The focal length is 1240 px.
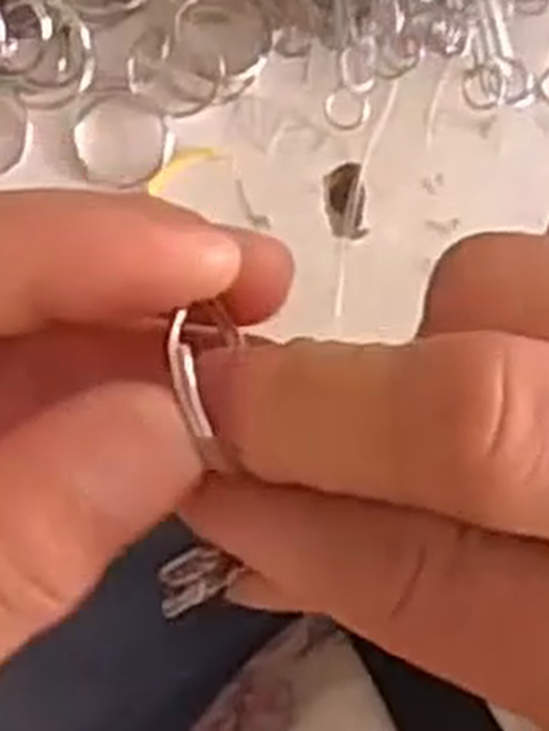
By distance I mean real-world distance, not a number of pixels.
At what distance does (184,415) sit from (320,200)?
6.82 inches

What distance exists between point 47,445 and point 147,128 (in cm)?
17.5

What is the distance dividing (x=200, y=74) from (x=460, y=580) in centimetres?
19.4

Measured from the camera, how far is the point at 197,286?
0.475 feet

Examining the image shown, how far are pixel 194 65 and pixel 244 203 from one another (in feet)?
0.120

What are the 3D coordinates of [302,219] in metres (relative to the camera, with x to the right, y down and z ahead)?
(0.007, -0.037, 0.309)

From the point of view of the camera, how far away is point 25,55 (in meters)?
0.294

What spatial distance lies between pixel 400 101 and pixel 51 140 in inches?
3.44

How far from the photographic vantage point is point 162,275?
0.142 metres

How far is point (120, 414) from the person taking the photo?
0.142 metres

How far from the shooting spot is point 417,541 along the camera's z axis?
13.9 centimetres

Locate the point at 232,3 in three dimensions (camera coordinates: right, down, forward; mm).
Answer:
(-10, -89, 297)

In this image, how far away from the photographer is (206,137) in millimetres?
306

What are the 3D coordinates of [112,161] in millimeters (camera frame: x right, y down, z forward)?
(-40, -51, 306)

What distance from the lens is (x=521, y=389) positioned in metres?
0.124

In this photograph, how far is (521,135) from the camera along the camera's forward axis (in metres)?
0.306

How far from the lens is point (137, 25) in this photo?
300 millimetres

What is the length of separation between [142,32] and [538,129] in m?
0.100
